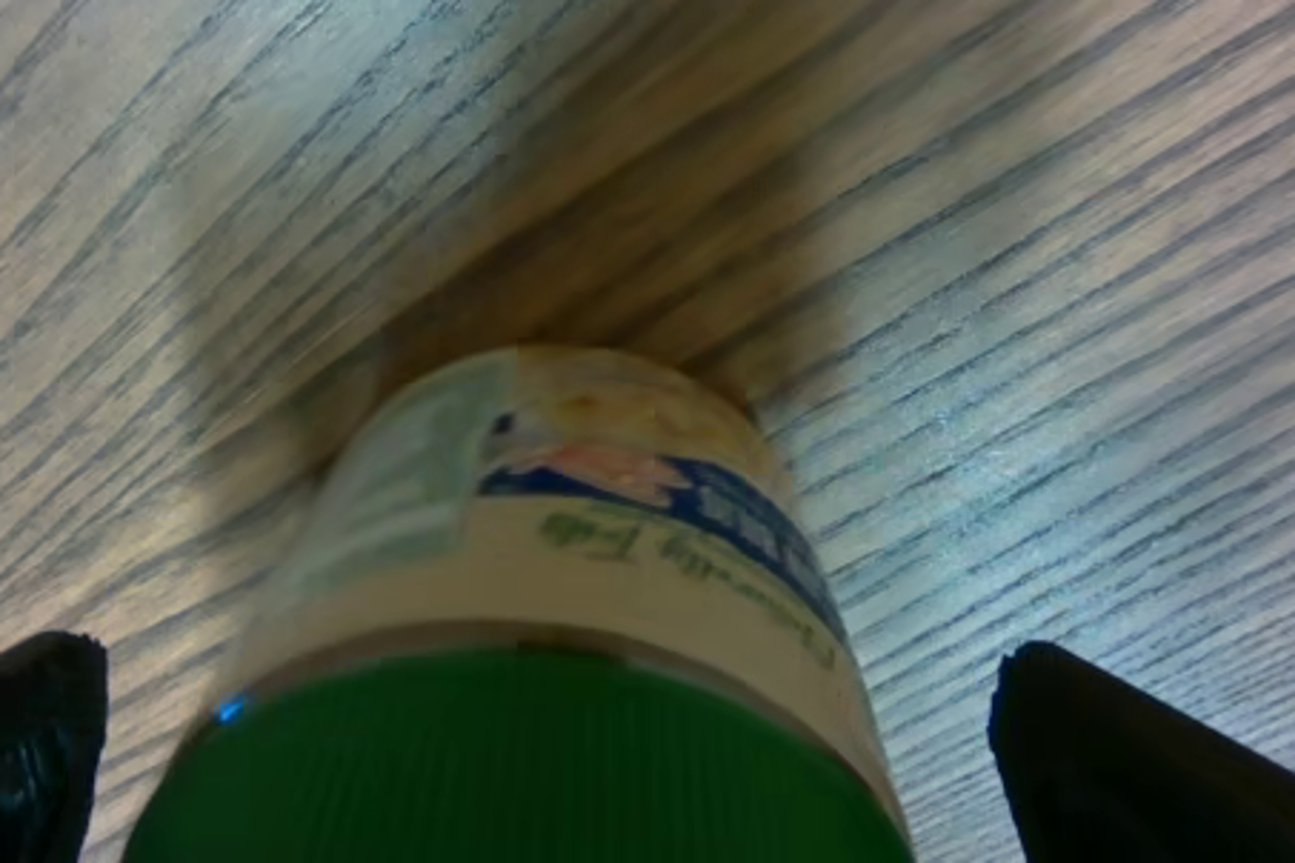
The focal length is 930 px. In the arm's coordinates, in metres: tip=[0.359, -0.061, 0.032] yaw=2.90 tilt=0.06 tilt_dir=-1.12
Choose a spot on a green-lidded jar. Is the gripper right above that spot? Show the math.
Green-lidded jar: pixel (541, 681)
Where the gripper would land: (566, 487)
Error right in the picture: about 0.001 m
Error up in the picture: about 0.019 m, ignoring height (the point only appears below the landing spot because of the viewpoint)
Picture right, in the arm's axes = (cos(yaw), sin(yaw)) = (cos(2.90), sin(2.90)) = (-0.971, 0.239)
Picture up, in the arm's axes = (-sin(yaw), cos(yaw)) = (-0.239, -0.971)
Move = error right * picture right + error up * picture up = 0.001 * (-0.971, 0.239) + 0.019 * (-0.239, -0.971) = (-0.006, -0.018) m
New position = tip + move = (0.359, -0.061) + (-0.006, -0.018) = (0.353, -0.079) m
Distance to move = sqrt((-0.006)^2 + (-0.018)^2) = 0.019 m
Lined up (within 0.02 m)? 0.019 < 0.02, so yes
